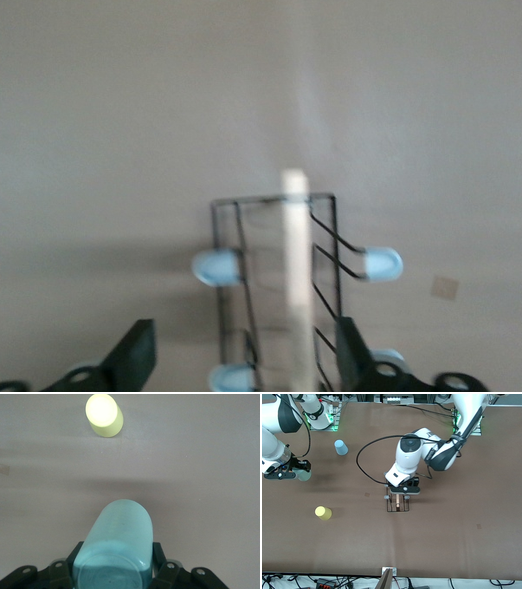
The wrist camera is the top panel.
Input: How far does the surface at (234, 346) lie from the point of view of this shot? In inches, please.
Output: Depth: 14.2 inches.
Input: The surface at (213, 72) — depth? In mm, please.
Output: Roughly 365 millimeters.
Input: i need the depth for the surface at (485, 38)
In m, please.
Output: Maybe 0.372 meters.
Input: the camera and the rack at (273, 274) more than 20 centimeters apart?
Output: Yes
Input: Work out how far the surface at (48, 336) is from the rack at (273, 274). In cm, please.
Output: Just about 24.8 centimeters.
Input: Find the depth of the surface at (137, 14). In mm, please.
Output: The surface at (137, 14) sits about 364 millimeters away.
